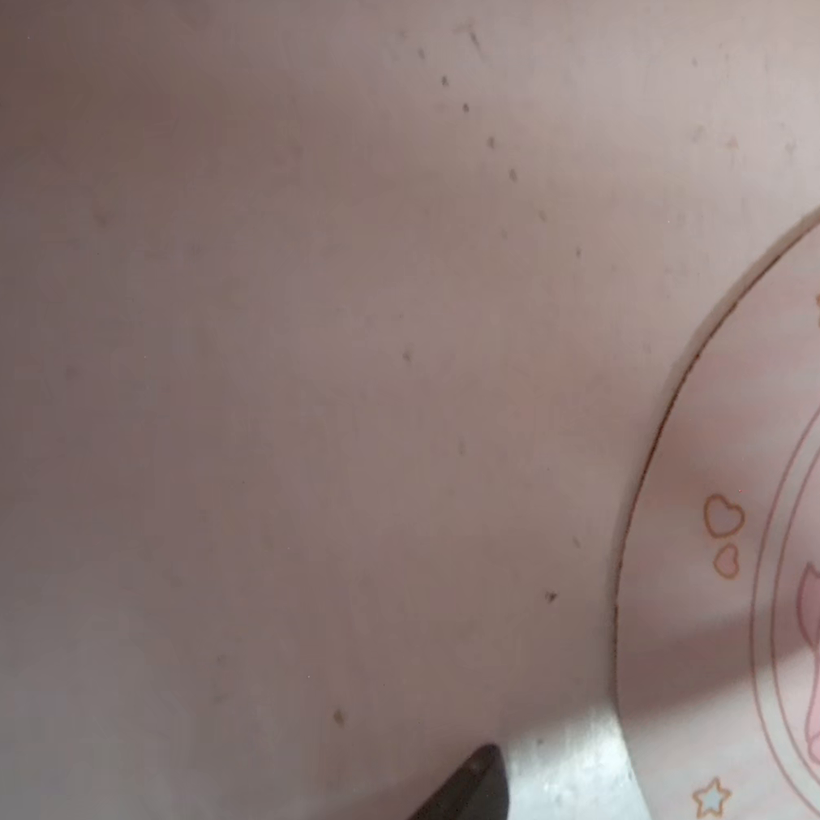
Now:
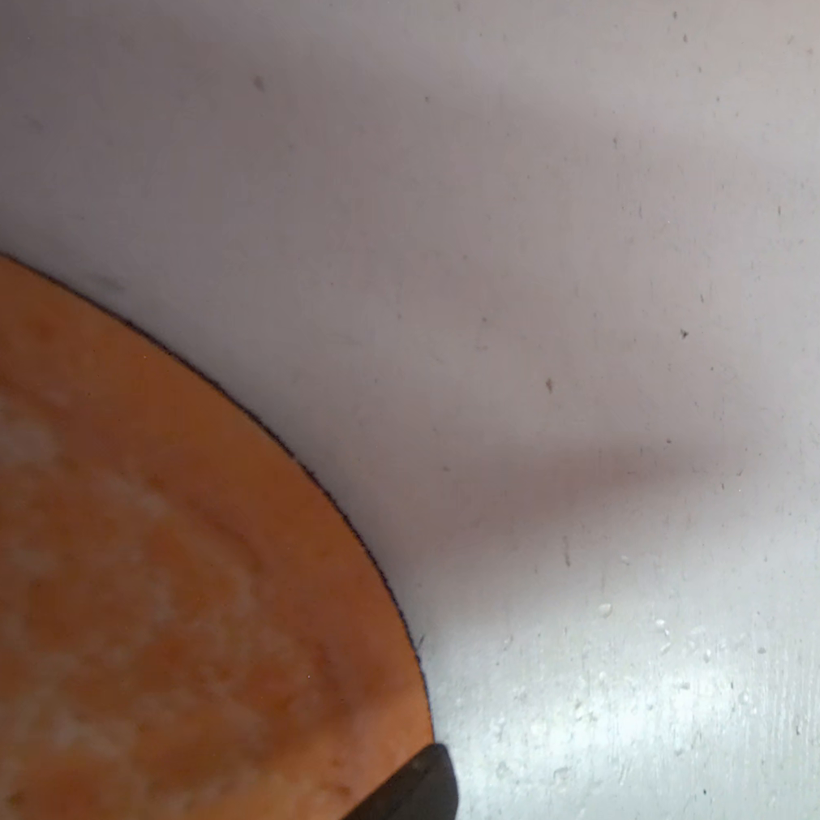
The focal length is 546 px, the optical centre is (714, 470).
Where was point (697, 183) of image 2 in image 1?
[554, 382]
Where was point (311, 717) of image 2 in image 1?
out of view
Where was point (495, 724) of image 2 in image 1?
out of view
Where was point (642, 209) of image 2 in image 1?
[465, 441]
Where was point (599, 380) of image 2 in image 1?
[419, 689]
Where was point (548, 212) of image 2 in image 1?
[306, 482]
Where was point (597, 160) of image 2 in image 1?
[381, 389]
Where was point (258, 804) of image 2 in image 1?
out of view
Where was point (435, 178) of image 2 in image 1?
[105, 479]
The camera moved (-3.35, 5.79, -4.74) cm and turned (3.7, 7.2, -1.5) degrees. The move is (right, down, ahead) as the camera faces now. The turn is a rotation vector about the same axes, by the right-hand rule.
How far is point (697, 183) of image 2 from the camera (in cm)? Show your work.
Same point in image 1: (554, 382)
Lens distortion: small, but non-square pixels can throw off triangulation
Depth by eye ≈ 13.5 cm
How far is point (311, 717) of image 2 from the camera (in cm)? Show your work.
Same point in image 1: out of view, so can't triangulate
Depth by eye ≈ 10.3 cm
